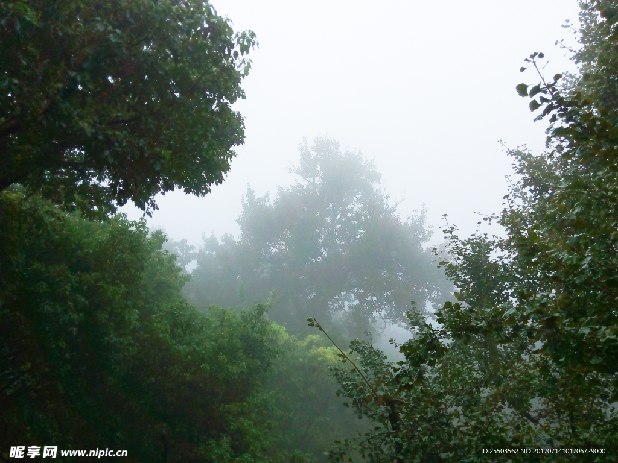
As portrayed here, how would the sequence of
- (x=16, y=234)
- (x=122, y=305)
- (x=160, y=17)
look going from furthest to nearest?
(x=122, y=305) → (x=16, y=234) → (x=160, y=17)

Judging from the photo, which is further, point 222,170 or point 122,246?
point 122,246

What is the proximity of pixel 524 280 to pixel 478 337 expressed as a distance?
1.59m

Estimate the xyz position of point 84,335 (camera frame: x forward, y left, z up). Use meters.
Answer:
(8.65, 4.36, -2.02)

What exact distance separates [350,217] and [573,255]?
26992 mm

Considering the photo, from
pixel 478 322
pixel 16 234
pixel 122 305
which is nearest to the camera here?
pixel 478 322

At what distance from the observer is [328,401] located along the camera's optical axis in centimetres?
1836

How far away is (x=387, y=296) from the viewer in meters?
27.0

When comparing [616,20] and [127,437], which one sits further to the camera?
[127,437]

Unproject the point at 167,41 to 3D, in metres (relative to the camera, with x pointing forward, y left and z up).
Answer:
(5.84, 1.86, 2.50)

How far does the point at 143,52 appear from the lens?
18.4ft

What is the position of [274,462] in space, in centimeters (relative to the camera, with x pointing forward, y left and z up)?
(1070, 82, -554)

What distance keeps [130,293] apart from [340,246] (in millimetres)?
20951

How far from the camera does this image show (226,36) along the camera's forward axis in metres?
6.47

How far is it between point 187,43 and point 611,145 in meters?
5.23

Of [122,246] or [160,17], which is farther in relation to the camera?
[122,246]

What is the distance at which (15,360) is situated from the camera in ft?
26.1

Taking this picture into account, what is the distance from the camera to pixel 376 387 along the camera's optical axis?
20.2ft

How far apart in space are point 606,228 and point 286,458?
37.2ft

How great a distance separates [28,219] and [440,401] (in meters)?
6.89

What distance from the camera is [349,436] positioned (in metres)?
18.2

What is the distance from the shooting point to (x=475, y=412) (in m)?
5.38

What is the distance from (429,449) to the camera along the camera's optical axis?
17.6ft
